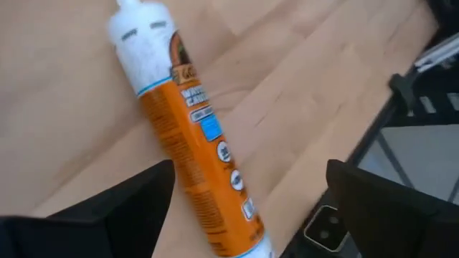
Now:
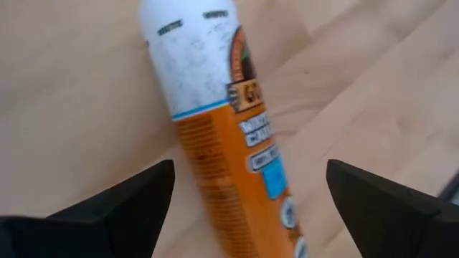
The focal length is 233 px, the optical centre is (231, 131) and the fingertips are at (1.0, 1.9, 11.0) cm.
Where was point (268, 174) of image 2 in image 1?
[205, 124]
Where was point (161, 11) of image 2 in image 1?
[122, 26]
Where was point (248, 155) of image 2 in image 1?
[189, 112]
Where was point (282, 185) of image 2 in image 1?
[217, 132]
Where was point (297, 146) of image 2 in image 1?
[235, 117]
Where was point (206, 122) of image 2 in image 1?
[158, 93]
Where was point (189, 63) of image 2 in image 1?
[143, 56]
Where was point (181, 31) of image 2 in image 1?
[136, 37]
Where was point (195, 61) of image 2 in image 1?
[147, 54]
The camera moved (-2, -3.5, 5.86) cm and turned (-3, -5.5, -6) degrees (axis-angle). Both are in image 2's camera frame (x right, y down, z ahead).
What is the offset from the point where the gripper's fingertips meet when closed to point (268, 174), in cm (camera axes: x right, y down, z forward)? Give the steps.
Same point in image 1: (205, 124)
Lens distortion: small
Corrected for the turn = (205, 124) rotated by (3, 5.5, 6) degrees = (229, 110)
Disparity in y = 110 - 174 = -64 px
Pixels from centre = 110 - 131 = -21 px
Depth = (focal length * move down - pixels from centre * move ahead) / disparity = (233 * (-3.5) - (-21) * 5.86) / (-64) = (-815.5 - (-123.06)) / (-64) = -692.44 / (-64) = 10.8 cm
Right of the camera = (x - centre x) * depth / focal length = (268 - 231) * 10.8 / 233 = 1.7 cm
Down from the camera = (y - centre y) * depth / focal length = (174 - 131) * 10.8 / 233 = 2.0 cm
Offset = (right, down, depth) - fingertips = (1.7, 2.0, 10.8) - (1.0, 1.9, 11.0) = (0.7, 0.1, -0.2) cm
Between the fingers? yes
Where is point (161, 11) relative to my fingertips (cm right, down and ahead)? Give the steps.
Same point in image 1: (122, 26)
Lens distortion: small
Corrected for the turn = (122, 26) rotated by (3, 5.5, 6) degrees = (158, 6)
Disparity in y = 6 - 11 = -5 px, too small to triangulate
Estimated depth ~ 9.7 cm
Right of the camera = (x - centre x) * depth / focal length = (161 - 231) * 9.7 / 233 = -2.9 cm
Down from the camera = (y - centre y) * depth / focal length = (11 - 131) * 9.7 / 233 = -5.0 cm
Offset = (right, down, depth) - fingertips = (-2.9, -5.0, 9.7) - (1.0, 1.9, 11.0) = (-3.9, -6.9, -1.3) cm
Between the fingers? no
